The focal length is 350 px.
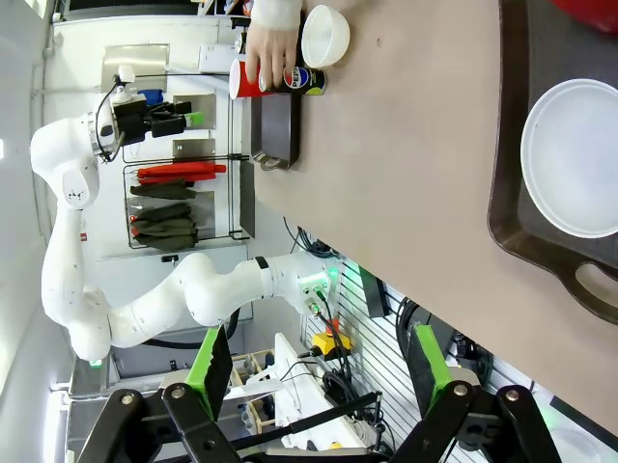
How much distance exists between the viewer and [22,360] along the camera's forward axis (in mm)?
2268

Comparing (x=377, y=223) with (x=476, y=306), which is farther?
(x=377, y=223)

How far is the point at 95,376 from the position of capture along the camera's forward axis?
3253 millimetres

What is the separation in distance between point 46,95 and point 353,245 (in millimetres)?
3871

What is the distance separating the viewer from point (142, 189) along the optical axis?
11.695 ft

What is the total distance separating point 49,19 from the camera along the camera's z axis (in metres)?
2.40

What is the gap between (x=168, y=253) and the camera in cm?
393.8

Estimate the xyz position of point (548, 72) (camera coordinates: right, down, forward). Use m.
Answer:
(0.217, -0.151, 0.239)

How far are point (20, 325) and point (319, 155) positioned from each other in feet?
10.85

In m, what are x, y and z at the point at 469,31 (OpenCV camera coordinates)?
(0.176, -0.229, 0.310)

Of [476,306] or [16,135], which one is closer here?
[476,306]

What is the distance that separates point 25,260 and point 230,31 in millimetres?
3196

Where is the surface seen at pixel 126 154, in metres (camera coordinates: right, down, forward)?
(-2.000, -0.918, 3.374)

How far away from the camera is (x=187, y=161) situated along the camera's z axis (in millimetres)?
3681

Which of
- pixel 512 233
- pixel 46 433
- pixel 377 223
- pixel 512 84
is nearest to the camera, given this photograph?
pixel 512 84

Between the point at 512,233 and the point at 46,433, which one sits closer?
the point at 512,233

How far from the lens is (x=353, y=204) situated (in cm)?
57.5

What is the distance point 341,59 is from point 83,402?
386.6cm

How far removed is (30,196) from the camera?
2703mm

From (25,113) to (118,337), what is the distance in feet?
10.50

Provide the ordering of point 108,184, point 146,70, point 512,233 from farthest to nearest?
point 108,184 > point 146,70 > point 512,233

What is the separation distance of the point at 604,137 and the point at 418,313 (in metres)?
0.50

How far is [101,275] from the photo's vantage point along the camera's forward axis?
3661 mm
